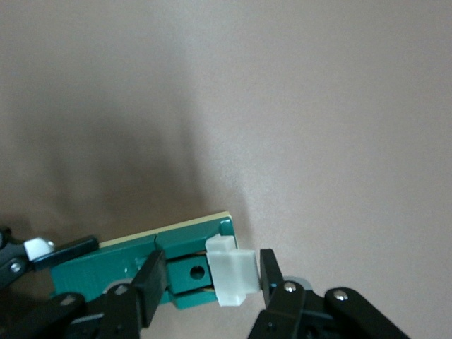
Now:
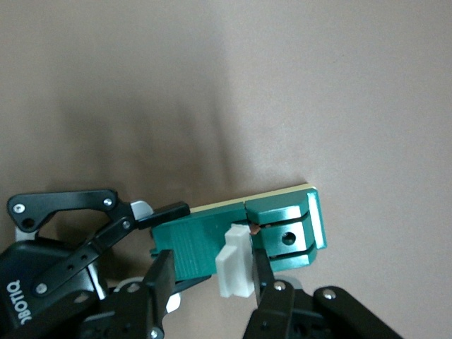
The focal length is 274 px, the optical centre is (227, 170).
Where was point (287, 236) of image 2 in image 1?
[196, 270]
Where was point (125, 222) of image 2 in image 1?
[14, 265]
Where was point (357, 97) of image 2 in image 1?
[272, 124]
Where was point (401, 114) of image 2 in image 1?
[314, 140]
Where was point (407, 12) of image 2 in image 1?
[313, 46]
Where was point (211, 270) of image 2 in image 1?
hidden
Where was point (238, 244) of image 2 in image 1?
hidden
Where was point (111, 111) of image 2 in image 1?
[10, 138]
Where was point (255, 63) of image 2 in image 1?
[169, 90]
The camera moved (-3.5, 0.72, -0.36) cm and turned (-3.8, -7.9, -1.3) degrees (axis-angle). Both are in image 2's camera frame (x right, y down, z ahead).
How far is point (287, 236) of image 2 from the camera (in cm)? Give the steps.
Match in image 1: (196, 270)
Lens distortion: small
With the camera's turn undone = (196, 270) rotated by (3.8, 7.9, 1.3) degrees = (232, 249)
Shift in x = 232 - 287 = -55 px
Pixels from centre = 232 - 227 = 5 px
Depth = (focal length * move right - pixels from centre * move ahead) / shift = (274 * (-3.5) - 5 * (-0.36)) / (-55) = (-959 - (-1.8)) / (-55) = -957.2 / (-55) = 17.4 cm
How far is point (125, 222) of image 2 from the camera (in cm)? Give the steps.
Match in image 1: (14, 265)
Lens distortion: small
With the camera's turn undone = (14, 265) rotated by (3.8, 7.9, 1.3) degrees = (71, 234)
Shift in x = 71 - 125 = -54 px
Pixels from centre = 71 - 227 = -156 px
Depth = (focal length * move right - pixels from centre * move ahead) / shift = (274 * (-3.5) - (-156) * (-0.36)) / (-54) = (-959 - 56.16) / (-54) = -1015.16 / (-54) = 18.8 cm
